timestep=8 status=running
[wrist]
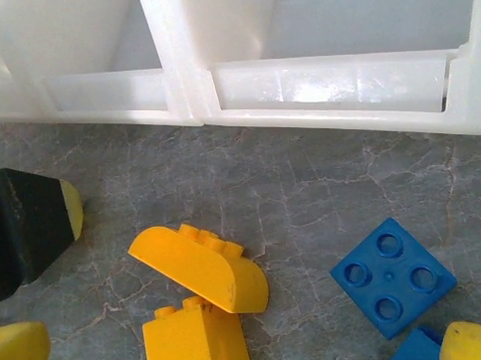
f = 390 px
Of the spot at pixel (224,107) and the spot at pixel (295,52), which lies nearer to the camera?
the spot at pixel (224,107)
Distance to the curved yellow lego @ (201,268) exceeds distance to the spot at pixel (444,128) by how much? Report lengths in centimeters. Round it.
3 cm
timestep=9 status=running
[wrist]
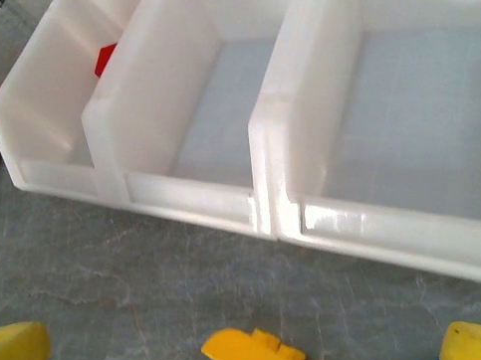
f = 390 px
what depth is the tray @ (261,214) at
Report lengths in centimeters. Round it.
21 cm
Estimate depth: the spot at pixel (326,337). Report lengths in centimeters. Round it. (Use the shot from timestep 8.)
16 cm
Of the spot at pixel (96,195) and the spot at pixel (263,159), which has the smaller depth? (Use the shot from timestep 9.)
the spot at pixel (263,159)
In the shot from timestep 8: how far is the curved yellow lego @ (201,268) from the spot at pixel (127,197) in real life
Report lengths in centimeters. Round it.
10 cm
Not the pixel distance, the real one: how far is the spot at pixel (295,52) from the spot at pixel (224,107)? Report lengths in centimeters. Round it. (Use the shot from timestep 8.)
6 cm
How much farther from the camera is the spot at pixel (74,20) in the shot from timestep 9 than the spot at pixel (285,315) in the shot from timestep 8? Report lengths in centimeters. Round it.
18 cm
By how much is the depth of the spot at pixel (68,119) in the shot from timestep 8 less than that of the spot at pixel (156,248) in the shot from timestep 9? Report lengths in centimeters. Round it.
4 cm
